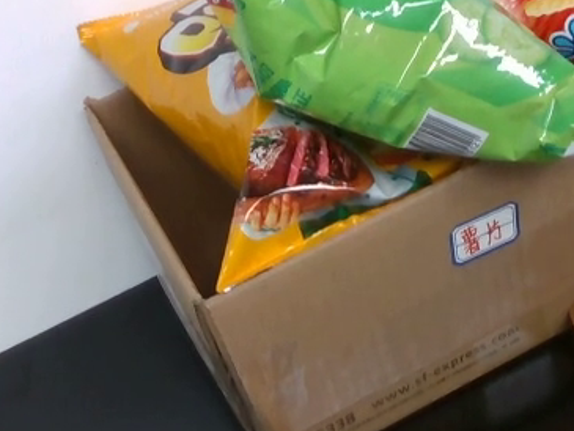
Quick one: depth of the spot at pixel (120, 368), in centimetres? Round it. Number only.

62

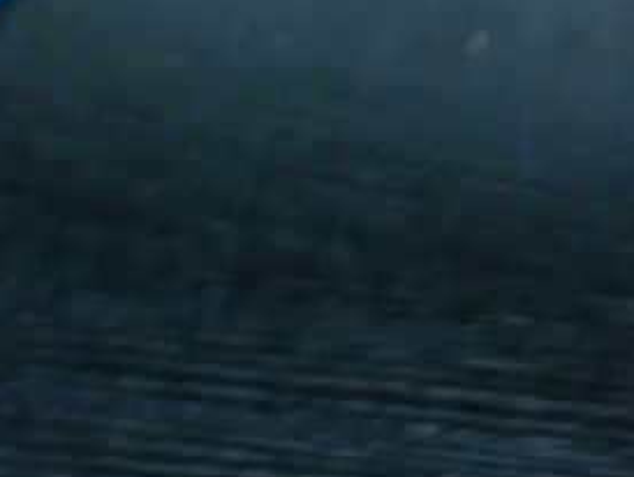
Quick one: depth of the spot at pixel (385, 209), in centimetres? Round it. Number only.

39

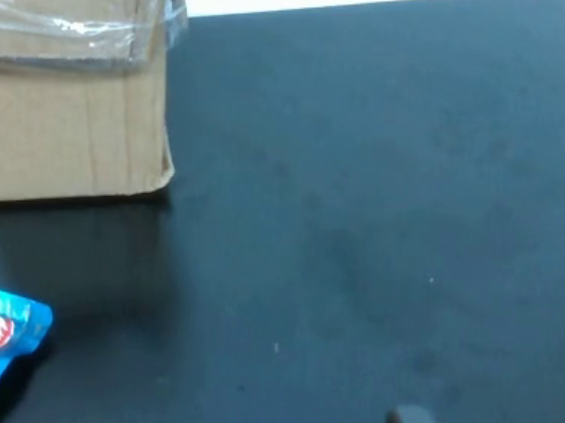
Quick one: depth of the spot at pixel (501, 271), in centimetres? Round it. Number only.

49

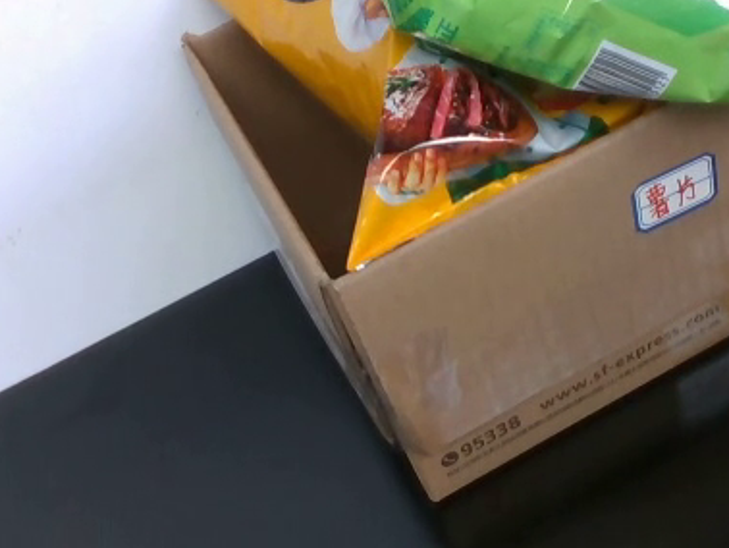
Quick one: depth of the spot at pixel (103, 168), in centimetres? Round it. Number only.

61

